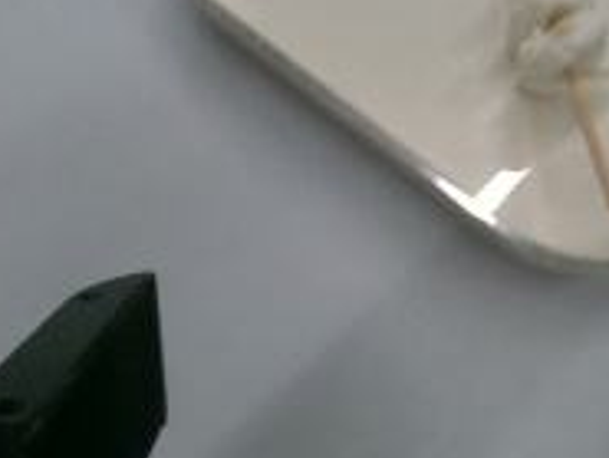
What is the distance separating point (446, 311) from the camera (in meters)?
0.15

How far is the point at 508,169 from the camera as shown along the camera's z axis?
171mm

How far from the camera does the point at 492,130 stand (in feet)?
0.58

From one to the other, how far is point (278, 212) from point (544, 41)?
0.08m

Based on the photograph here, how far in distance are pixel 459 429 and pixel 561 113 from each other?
0.09 m

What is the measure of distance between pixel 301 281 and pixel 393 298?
0.02 meters

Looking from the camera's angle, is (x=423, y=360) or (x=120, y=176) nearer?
(x=423, y=360)

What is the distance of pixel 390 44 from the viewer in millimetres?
189

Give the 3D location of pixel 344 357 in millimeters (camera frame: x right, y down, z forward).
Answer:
(8, 27, 149)

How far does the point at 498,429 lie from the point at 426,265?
1.55 inches

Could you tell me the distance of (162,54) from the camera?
18.9 cm

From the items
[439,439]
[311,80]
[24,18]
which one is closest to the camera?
[439,439]

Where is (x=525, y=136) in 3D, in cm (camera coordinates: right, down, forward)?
(5.4, -2.3, 17.5)

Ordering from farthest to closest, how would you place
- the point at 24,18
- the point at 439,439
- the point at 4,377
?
1. the point at 24,18
2. the point at 439,439
3. the point at 4,377

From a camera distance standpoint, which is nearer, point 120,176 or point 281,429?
point 281,429

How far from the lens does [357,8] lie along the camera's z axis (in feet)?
0.64

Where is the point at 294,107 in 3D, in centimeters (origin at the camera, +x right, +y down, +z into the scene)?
(-0.2, -3.0, 18.1)

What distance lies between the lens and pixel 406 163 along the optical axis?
6.22 inches

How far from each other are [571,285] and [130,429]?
108 millimetres

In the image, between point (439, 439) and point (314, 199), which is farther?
point (314, 199)

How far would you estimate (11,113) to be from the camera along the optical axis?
7.05 inches

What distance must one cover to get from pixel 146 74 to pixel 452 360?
4.10 inches

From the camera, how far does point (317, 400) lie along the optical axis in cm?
14.4
